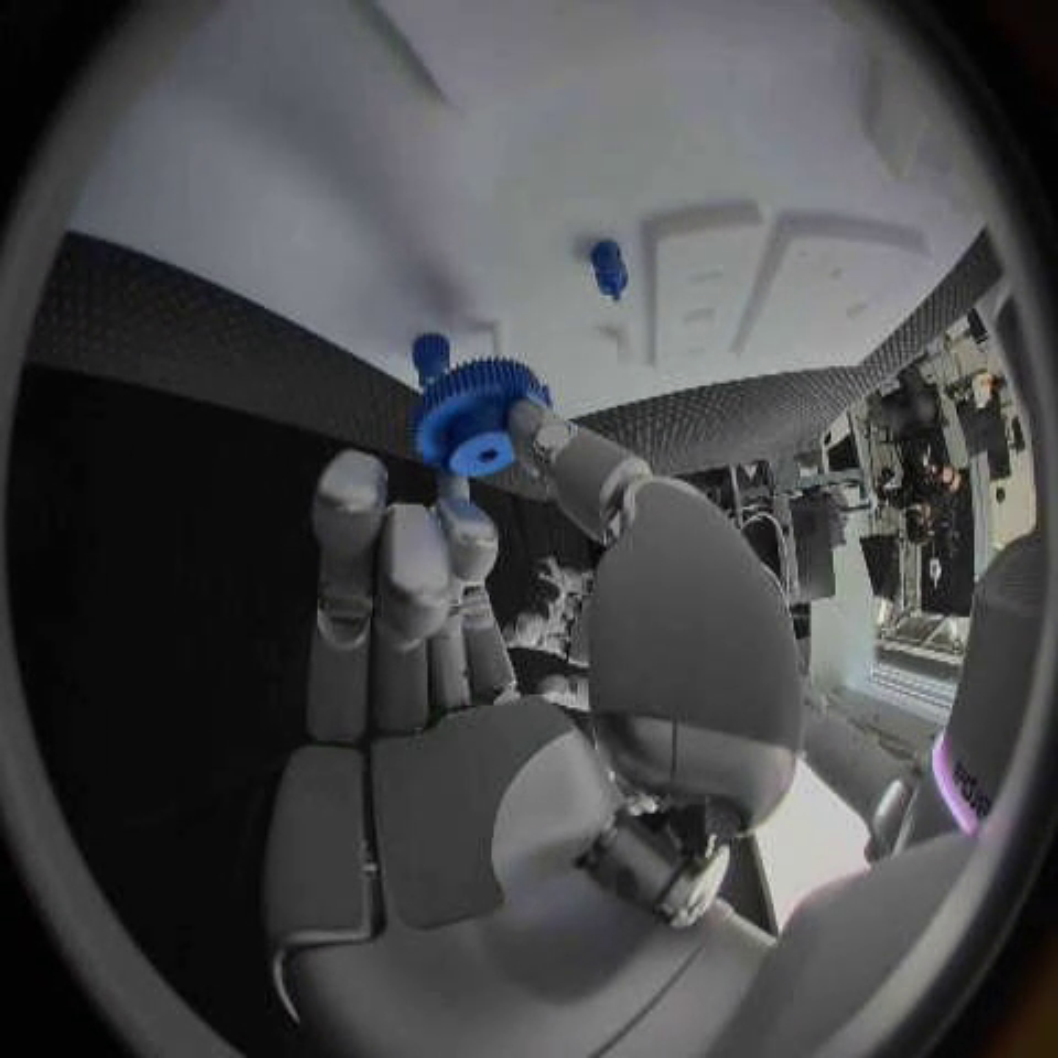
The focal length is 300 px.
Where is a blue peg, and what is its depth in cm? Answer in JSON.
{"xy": [609, 267], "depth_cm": 10.1}
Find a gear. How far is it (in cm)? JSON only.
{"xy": [474, 413], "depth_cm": 11.5}
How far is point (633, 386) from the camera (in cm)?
23.2
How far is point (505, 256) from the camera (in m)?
0.106
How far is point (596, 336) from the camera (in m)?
0.165
